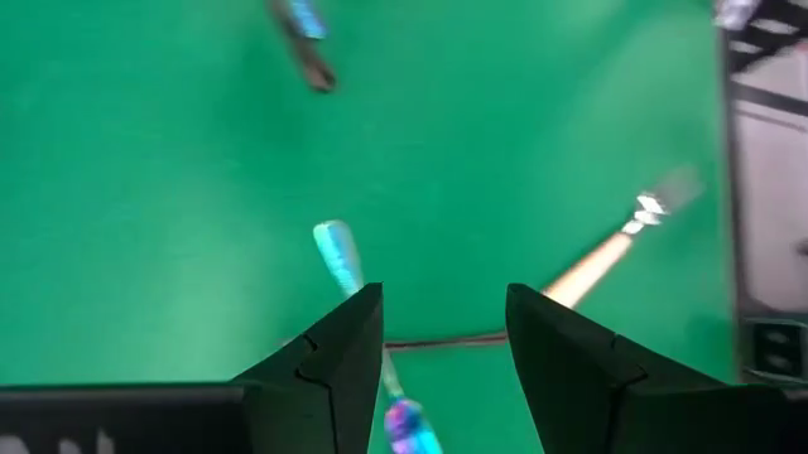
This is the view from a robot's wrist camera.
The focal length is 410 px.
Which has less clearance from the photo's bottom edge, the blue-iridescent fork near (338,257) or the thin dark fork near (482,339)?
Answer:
the thin dark fork
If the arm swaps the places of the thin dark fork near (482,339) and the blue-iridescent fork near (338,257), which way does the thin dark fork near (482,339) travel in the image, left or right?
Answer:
left
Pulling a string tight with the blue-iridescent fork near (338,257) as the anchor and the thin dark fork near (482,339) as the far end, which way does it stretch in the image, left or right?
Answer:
right
